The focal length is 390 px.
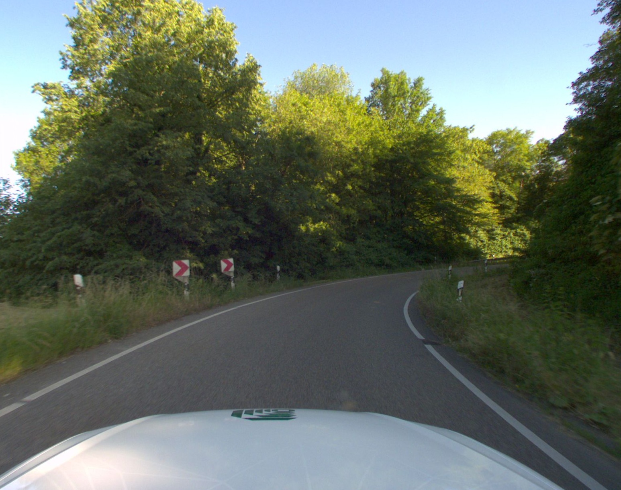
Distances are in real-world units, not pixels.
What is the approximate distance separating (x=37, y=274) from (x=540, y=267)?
823 inches

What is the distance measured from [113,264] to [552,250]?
16.3m

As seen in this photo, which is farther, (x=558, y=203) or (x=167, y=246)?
(x=167, y=246)

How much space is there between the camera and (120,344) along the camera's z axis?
6226 mm

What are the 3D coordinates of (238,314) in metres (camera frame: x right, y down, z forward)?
(-2.00, 1.87, 10.30)

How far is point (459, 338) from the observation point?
6661 millimetres

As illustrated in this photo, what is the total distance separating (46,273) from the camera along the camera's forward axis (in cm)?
1618

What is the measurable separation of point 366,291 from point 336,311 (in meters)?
7.16

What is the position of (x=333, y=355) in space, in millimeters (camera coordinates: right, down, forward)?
(330, 1788, 6371)

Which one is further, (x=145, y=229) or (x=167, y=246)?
(x=167, y=246)

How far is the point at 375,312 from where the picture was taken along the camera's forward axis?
1185 cm

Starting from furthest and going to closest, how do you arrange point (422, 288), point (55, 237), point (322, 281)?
point (322, 281) > point (55, 237) > point (422, 288)

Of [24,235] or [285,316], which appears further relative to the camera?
[24,235]

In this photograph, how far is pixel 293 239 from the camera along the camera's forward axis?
23.7 meters

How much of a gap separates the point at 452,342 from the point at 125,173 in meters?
13.4

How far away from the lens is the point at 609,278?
1117 centimetres

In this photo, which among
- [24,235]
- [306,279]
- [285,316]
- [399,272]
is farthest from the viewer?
[399,272]

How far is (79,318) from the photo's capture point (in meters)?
6.07

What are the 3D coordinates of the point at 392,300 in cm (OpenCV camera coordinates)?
(300, 212, 1541)

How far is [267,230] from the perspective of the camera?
21.0 m

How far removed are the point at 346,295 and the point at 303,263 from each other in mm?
8023

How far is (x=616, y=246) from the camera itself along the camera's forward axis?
28.6ft

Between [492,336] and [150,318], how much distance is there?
651 cm
